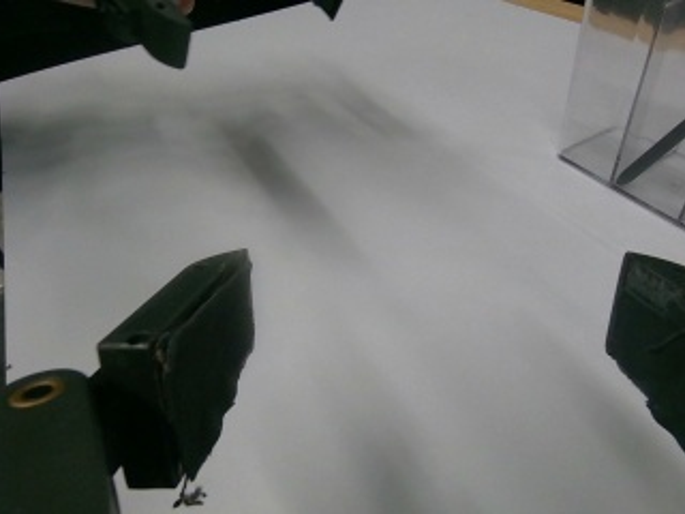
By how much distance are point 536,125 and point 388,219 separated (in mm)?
136

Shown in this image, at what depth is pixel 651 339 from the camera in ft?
0.257

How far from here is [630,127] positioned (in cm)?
22.2

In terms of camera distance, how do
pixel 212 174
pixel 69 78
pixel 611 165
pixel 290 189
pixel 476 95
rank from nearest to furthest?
1. pixel 611 165
2. pixel 290 189
3. pixel 212 174
4. pixel 476 95
5. pixel 69 78

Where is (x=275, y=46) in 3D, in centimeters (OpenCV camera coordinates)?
(-6.8, -21.7, 48.5)

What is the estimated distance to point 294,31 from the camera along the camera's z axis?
20.11 inches

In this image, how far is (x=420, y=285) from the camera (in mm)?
218

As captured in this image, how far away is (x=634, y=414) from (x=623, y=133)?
14.5 cm

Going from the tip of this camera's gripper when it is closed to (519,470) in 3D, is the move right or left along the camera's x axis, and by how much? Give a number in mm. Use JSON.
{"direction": "right", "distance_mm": 40}

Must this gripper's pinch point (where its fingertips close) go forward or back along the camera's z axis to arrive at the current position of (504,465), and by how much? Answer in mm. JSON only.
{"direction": "forward", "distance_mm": 42}

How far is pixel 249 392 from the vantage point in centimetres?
19.1

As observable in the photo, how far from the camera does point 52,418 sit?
0.197ft

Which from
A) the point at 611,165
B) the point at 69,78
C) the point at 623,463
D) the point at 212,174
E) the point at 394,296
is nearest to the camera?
the point at 623,463

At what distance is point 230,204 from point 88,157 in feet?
0.472

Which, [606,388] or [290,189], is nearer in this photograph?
[606,388]

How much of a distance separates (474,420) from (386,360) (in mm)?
43

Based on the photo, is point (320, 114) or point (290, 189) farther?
point (320, 114)

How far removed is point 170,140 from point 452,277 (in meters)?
0.250

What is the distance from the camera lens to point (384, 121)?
1.115 ft

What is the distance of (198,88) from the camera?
0.428 metres

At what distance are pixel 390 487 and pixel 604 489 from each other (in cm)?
6.9

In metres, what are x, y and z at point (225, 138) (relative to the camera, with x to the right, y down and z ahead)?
(-0.085, -0.088, 0.352)

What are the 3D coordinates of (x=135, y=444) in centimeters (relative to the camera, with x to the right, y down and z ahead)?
(-3.0, 2.7, 7.0)

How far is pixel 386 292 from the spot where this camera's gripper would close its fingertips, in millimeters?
108

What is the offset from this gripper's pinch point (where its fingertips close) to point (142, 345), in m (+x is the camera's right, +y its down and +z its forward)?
(-0.046, 0.005, -0.046)

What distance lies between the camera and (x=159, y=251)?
266mm

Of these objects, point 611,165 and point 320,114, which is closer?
point 611,165
